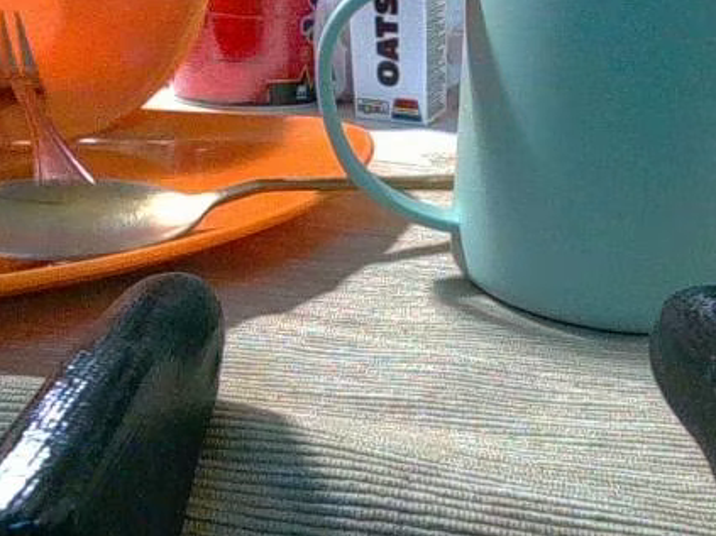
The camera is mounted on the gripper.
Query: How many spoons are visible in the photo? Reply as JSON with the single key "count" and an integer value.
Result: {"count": 1}
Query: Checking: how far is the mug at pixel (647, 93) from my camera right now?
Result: 13 centimetres
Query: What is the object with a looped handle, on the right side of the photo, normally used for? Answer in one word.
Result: Drinking
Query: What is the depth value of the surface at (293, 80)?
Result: 45 centimetres
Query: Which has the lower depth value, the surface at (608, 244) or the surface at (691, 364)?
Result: The surface at (691, 364)
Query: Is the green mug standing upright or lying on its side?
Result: Standing upright
